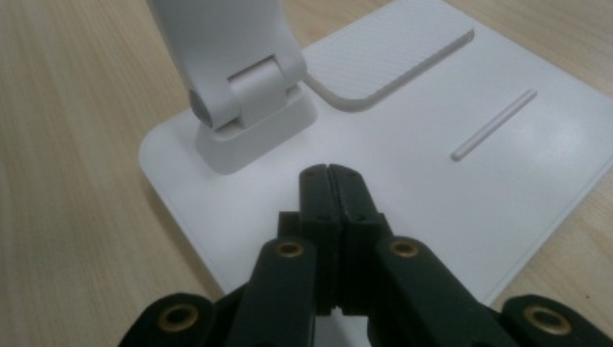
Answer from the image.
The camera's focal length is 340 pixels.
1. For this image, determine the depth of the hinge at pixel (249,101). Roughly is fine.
11 centimetres.
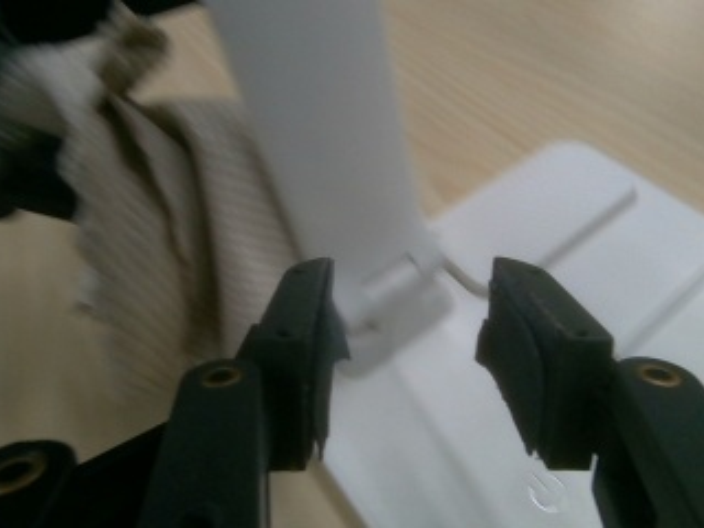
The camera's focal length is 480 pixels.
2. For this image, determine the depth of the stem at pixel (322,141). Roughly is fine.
12 centimetres.
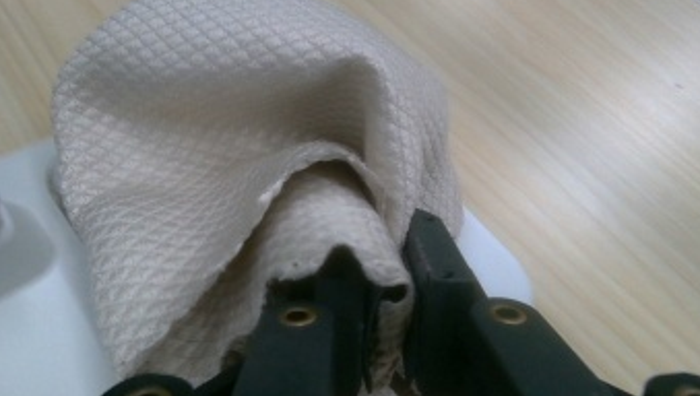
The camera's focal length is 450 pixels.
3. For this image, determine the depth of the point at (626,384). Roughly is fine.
14 centimetres.
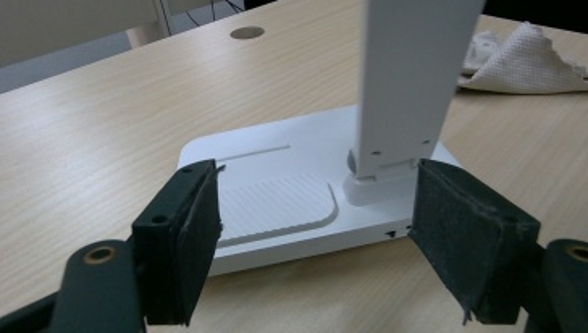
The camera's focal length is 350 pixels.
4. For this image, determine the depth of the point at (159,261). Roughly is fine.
7 centimetres.
